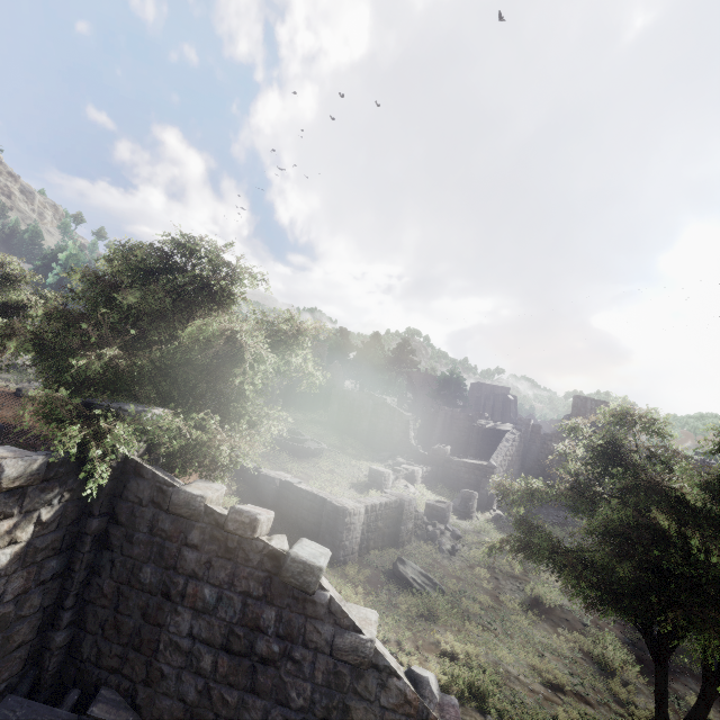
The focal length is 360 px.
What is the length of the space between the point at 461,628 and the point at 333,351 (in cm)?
6745

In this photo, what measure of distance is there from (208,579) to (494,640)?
1253cm

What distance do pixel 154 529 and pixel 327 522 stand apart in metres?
10.3

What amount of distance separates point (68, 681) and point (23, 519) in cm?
342

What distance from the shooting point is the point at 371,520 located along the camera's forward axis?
17250mm

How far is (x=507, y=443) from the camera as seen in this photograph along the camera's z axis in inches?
1369

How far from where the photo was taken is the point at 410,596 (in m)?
14.4

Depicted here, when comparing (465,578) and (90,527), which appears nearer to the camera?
(90,527)

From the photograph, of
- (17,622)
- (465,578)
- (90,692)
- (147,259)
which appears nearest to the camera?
(17,622)

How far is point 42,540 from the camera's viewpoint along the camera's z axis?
20.0 feet

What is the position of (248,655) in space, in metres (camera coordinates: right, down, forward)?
(-1.93, 5.08, 6.19)

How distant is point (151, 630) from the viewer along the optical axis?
21.3 ft

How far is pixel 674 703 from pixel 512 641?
17.7 feet

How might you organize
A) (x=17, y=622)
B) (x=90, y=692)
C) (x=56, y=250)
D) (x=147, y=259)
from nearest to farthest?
(x=17, y=622) → (x=90, y=692) → (x=147, y=259) → (x=56, y=250)

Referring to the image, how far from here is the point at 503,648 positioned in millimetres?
13203

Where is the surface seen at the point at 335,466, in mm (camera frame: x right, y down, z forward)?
(-1953, 8583, 29062)

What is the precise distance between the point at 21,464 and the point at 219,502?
3254mm

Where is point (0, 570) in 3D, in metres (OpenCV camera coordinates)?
(-5.52, 3.24, 5.53)

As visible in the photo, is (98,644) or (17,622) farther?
(98,644)

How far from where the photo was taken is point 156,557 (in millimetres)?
6703

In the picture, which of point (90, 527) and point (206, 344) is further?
point (206, 344)

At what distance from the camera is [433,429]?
150ft

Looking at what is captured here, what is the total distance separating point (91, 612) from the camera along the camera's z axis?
6699 mm
